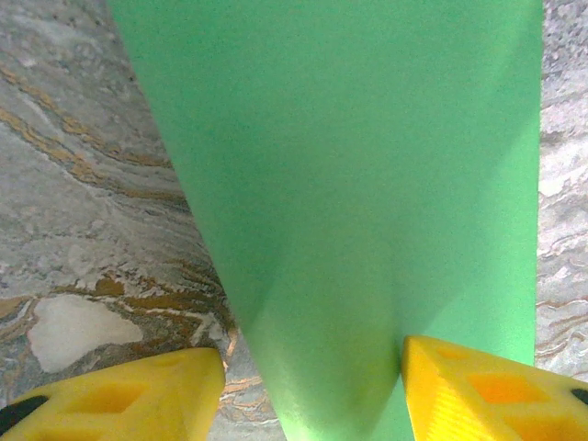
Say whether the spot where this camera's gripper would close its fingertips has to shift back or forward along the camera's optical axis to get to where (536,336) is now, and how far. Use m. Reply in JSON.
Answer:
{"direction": "forward", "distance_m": 0.033}

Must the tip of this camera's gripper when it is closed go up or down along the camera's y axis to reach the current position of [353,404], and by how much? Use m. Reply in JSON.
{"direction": "down", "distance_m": 0.017}

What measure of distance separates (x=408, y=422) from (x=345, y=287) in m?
0.06

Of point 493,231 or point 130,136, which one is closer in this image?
point 130,136

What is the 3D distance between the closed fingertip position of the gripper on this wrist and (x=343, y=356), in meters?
0.01

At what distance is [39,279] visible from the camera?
72mm

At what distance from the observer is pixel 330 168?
79mm

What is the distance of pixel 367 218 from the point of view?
0.09 meters

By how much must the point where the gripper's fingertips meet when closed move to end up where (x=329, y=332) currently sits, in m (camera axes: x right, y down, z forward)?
(0.007, -0.007, -0.001)

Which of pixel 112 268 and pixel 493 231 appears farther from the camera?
pixel 493 231

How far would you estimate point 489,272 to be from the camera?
0.10 meters

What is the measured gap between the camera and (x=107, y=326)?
79 mm

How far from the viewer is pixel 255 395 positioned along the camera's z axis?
0.321 ft

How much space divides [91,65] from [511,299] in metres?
0.12

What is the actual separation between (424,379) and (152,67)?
8.3 centimetres

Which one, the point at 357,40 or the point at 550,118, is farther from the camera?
the point at 550,118

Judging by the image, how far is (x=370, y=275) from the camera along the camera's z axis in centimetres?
9.0

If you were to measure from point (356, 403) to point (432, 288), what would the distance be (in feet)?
0.13

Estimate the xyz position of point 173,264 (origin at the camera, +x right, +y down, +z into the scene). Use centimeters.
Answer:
(-2.7, 0.9, 7.9)

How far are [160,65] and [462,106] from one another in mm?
66

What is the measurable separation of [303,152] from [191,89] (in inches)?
0.98

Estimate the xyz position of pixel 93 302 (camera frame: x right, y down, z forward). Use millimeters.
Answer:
(-44, 17, 76)

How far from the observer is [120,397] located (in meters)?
0.07

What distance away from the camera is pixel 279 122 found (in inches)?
2.85

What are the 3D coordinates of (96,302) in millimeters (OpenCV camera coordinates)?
(-43, 17, 77)
